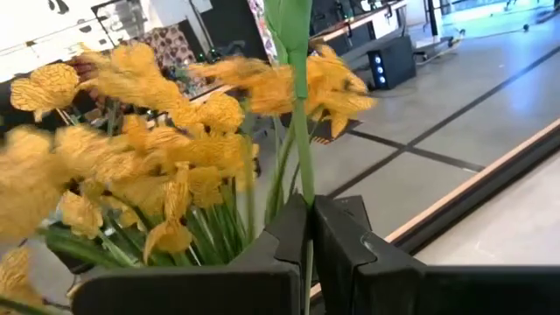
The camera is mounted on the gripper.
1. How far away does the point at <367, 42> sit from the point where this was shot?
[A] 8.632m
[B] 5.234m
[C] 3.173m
[C]
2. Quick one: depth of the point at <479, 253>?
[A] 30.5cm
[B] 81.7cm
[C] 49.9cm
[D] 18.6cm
[A]
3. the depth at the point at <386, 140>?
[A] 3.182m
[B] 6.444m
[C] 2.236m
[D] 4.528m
[C]
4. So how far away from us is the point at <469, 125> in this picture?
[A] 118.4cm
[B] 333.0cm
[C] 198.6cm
[C]
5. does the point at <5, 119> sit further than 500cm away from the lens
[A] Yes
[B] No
[B]
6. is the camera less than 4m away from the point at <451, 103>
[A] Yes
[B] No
[A]
